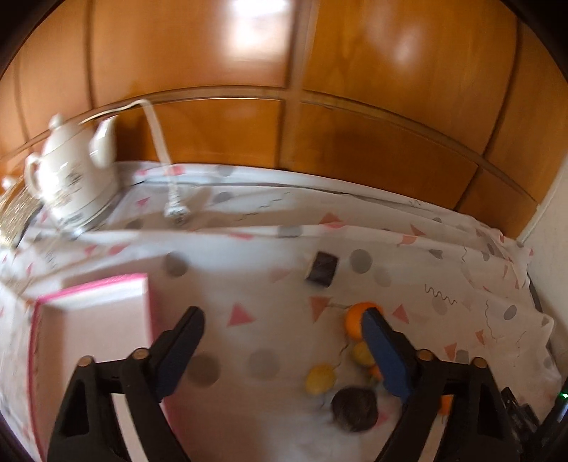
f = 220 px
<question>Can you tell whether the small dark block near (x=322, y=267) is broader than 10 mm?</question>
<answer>Yes.</answer>
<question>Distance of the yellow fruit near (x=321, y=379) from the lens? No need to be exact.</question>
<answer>15 cm.</answer>
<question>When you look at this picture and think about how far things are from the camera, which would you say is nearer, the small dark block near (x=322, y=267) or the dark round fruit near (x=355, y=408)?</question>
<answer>The dark round fruit.</answer>
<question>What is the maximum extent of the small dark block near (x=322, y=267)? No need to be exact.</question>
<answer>4 cm.</answer>
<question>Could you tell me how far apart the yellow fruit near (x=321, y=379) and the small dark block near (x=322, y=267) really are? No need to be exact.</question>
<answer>11 cm.</answer>
